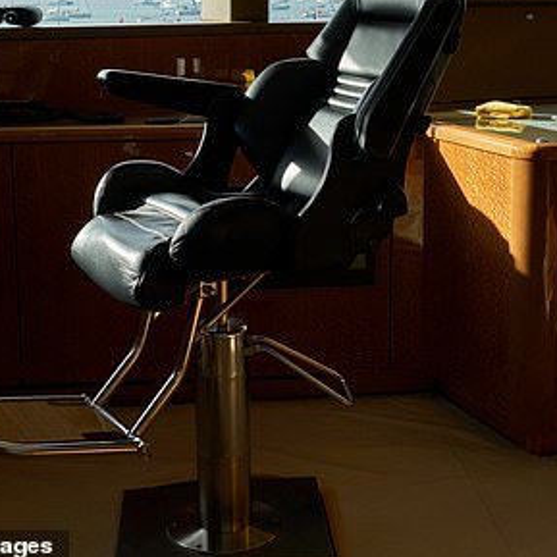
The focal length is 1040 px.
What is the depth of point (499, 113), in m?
3.06
